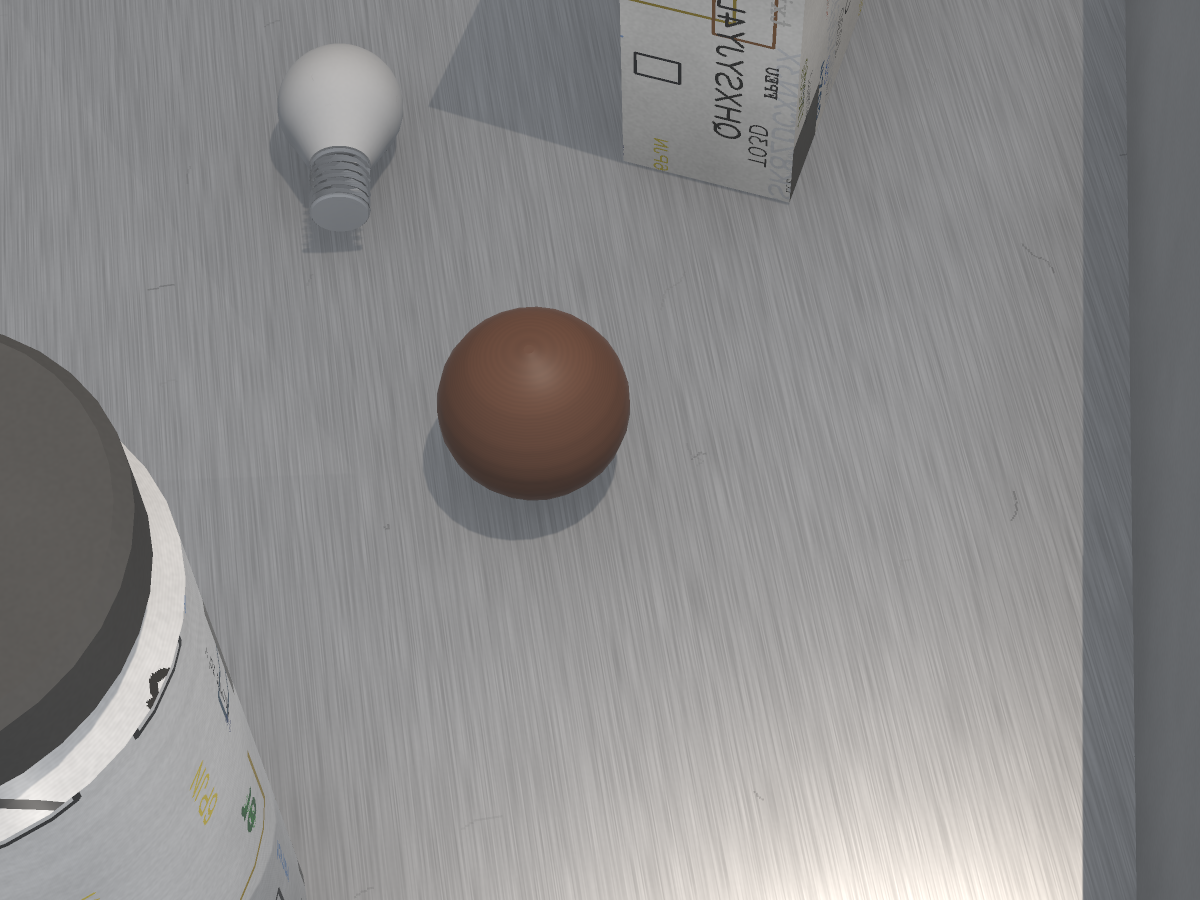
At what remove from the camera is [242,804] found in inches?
12.35

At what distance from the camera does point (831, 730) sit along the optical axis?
0.393 m

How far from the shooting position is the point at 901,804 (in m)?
0.385

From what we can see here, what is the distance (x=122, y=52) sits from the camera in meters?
0.478

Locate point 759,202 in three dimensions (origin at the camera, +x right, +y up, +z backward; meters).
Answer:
(0.032, 0.049, -0.453)

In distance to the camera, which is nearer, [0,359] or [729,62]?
[0,359]

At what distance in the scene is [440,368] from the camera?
1.424 feet

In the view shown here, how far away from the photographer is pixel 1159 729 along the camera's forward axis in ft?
1.205

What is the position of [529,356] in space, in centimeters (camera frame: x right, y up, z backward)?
(-1.2, 1.6, -39.3)

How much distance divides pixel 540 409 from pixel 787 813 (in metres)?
0.080

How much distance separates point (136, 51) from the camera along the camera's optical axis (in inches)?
18.81

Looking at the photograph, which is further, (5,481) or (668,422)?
(668,422)

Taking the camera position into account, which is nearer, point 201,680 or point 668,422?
point 201,680

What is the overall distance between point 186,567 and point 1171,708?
0.163 meters

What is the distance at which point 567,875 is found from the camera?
0.380 m

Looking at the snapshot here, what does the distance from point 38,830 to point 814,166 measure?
245mm

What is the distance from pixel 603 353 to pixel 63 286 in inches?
4.57
